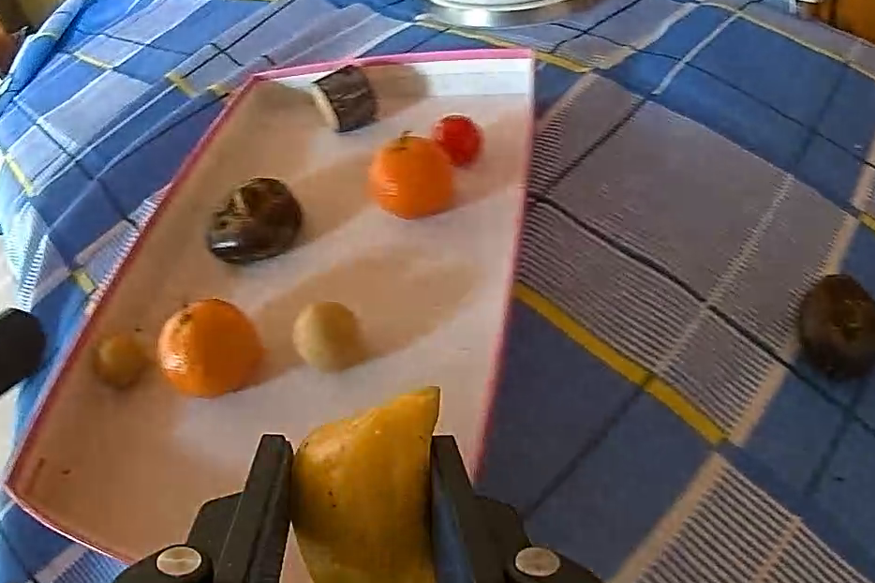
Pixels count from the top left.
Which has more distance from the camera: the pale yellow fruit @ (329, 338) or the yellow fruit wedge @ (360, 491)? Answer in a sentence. Between the pale yellow fruit @ (329, 338) and the yellow fruit wedge @ (360, 491), the one that lies farther from the camera is the pale yellow fruit.
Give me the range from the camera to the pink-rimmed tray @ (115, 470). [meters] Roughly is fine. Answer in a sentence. In camera coordinates, the pink-rimmed tray @ (115, 470) has a depth of 0.23 m.
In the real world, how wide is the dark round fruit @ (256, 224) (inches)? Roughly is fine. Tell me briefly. Edge to edge, the dark round fruit @ (256, 224) spans 2 in.
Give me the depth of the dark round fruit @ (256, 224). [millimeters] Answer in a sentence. The dark round fruit @ (256, 224) appears at a camera distance of 270 mm.
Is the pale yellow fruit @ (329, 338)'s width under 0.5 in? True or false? false
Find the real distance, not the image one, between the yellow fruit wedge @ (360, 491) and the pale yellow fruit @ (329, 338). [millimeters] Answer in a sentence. A straight line from the yellow fruit wedge @ (360, 491) to the pale yellow fruit @ (329, 338) would be 120 mm long.
